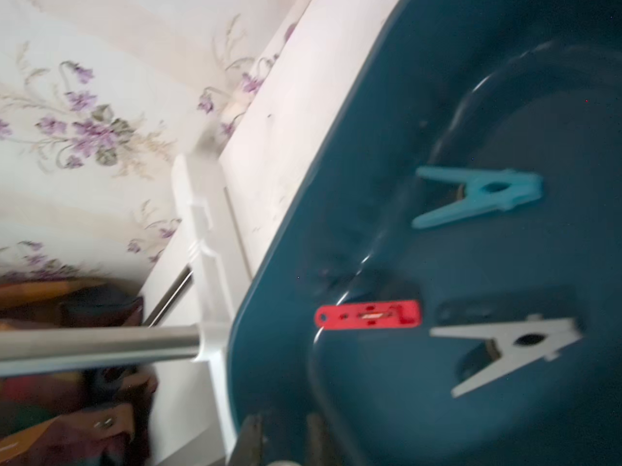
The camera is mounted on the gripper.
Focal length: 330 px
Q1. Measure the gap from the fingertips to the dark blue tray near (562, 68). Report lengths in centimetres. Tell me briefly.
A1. Approximately 17.5 cm.

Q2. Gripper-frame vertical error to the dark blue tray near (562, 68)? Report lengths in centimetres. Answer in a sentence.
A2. Move the gripper 8.9 cm up.

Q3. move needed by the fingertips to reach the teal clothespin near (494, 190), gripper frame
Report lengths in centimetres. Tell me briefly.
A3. 9.6 cm to the right, 4.3 cm up and 8.4 cm forward.

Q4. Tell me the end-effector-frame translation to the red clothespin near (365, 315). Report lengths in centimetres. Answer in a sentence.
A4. You'd move 4.4 cm to the right, 2.4 cm down and 8.4 cm forward.

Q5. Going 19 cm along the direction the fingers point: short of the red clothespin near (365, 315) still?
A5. no

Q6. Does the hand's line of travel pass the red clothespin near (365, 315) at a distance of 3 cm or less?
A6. no

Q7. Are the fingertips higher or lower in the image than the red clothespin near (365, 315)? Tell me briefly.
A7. The fingertips are lower in the image.

